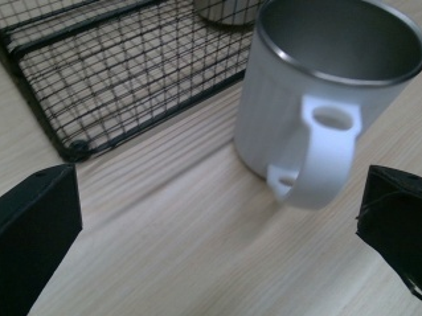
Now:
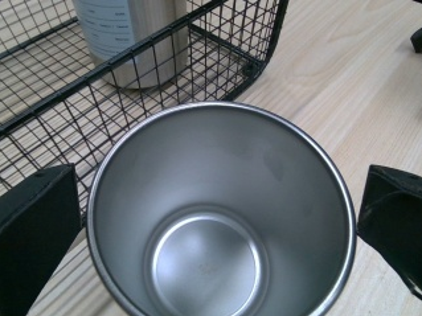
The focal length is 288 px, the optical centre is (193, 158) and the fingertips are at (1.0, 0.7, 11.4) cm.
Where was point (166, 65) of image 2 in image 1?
[253, 9]
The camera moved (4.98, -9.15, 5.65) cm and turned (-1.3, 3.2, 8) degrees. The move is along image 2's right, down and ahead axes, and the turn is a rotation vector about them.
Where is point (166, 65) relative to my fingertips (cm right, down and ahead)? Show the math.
In image 1: (253, 9)
Lens distortion: small
Without the rotation = (253, 9) rotated by (1.3, -3.2, -8) degrees = (215, -4)
Parallax in y = -4 - 65 = -69 px
Pixels from centre = -4 - 158 = -162 px
Depth = (focal length * move down - pixels from centre * move ahead) / parallax = (288 * (-9.15) - (-162) * 5.65) / (-69) = (-2635.2 - (-915.3)) / (-69) = -1719.9 / (-69) = 24.9 cm
Right of the camera = (x - centre x) * depth / focal length = (166 - 193) * 24.9 / 288 = -2.3 cm
Down from the camera = (y - centre y) * depth / focal length = (65 - 158) * 24.9 / 288 = -8.0 cm
From the fingertips = (right, down, depth) - fingertips = (-2.3, -8.0, 24.9) - (1.0, 0.7, 11.4) = (-3.3, -8.7, 13.5) cm
Between the fingers? no
